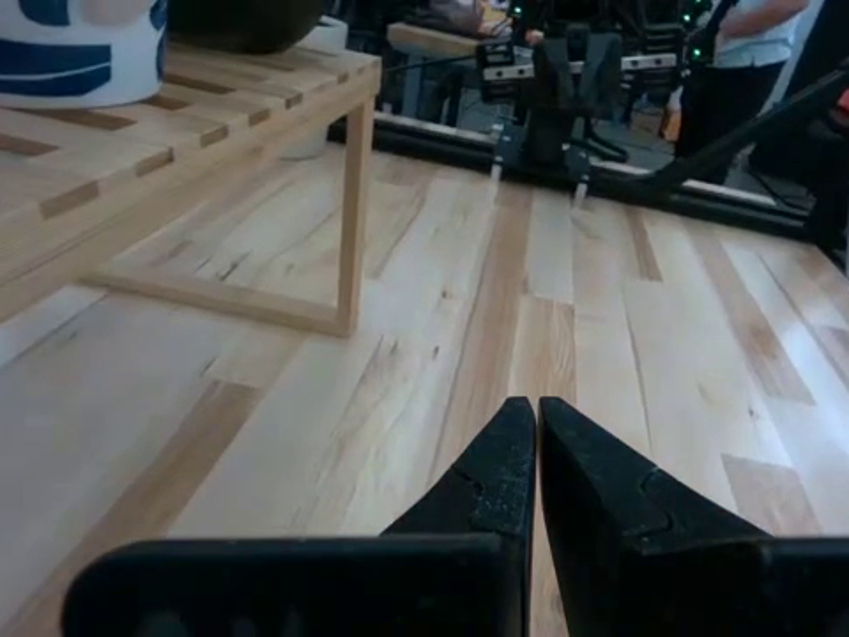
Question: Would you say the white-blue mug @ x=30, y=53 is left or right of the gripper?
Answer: left

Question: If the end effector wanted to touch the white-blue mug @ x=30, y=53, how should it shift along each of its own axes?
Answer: left 11.8 cm, then up 7.0 cm, then forward 5.2 cm

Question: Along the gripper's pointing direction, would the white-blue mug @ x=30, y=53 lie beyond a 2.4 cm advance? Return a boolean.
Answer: true

